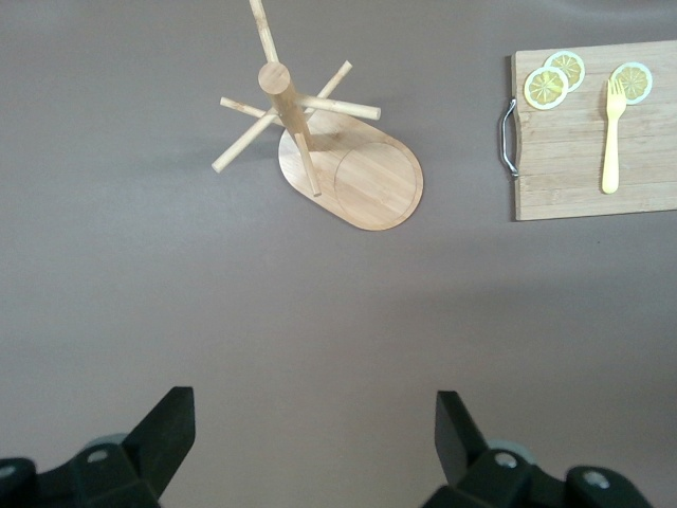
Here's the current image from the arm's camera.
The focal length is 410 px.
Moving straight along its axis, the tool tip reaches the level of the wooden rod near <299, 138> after 313mm.
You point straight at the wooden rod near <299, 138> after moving 37mm left and 171mm up.
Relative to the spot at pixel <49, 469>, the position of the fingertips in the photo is higher.
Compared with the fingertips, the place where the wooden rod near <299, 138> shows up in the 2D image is higher.
